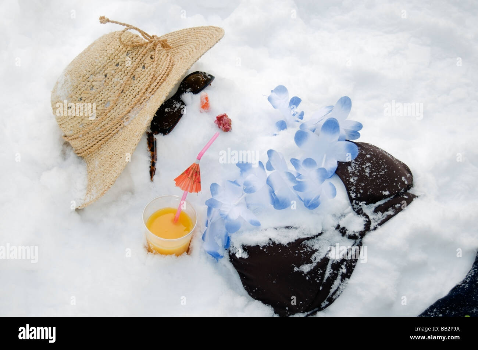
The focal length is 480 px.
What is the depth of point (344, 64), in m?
0.905
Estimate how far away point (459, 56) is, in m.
0.911
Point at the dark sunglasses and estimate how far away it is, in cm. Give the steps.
Location: (173, 111)
Edges: (149, 177), (199, 72)
Size in pixels = sqrt((199 - 149)^2 + (177 - 72)^2) = 116 px
True size: about 16.7 cm
Distance = focal length * true size / size in pixels = 480 * 16.7 / 116 = 69.1 cm
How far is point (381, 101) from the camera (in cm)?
86.6
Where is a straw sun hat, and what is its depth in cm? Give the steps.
Location: (121, 93)
Edges: (78, 206), (191, 28)
Size in pixels = sqrt((191 - 78)^2 + (206 - 28)^2) = 211 px
True size: about 29.7 cm
Distance = focal length * true size / size in pixels = 480 * 29.7 / 211 = 67.6 cm
